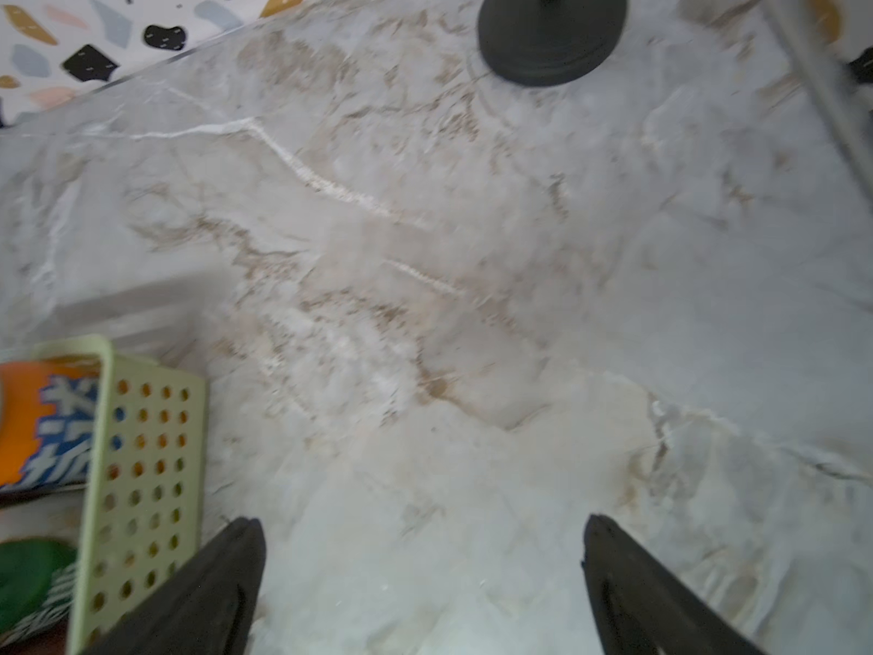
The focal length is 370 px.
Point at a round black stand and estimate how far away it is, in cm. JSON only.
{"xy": [550, 39], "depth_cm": 27.5}
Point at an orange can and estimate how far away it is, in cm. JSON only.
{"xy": [21, 432], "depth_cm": 17.8}
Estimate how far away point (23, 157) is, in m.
0.417
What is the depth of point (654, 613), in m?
0.069
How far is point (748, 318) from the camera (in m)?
0.216
